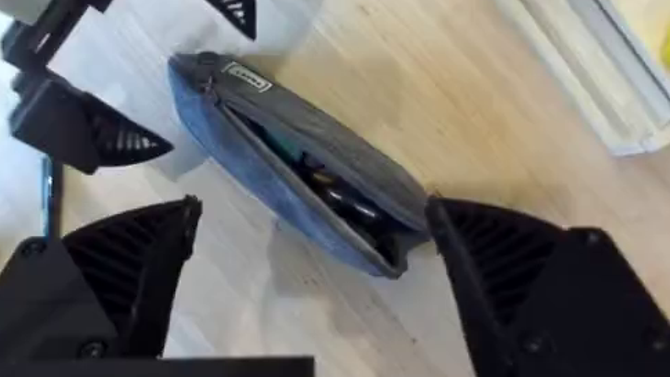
Estimate depth: pixel (x=518, y=207). Tell me briefly. The distance from the camera to pixel (x=518, y=207) is 41.5 centimetres.
Point to the white tray. (x=580, y=28)
How far is pixel (x=372, y=240) from where the picture was taken? Tell me briefly. The camera sees pixel (x=372, y=240) at a depth of 37.9 centimetres.
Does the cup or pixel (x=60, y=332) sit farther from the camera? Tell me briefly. I can't see the cup here.
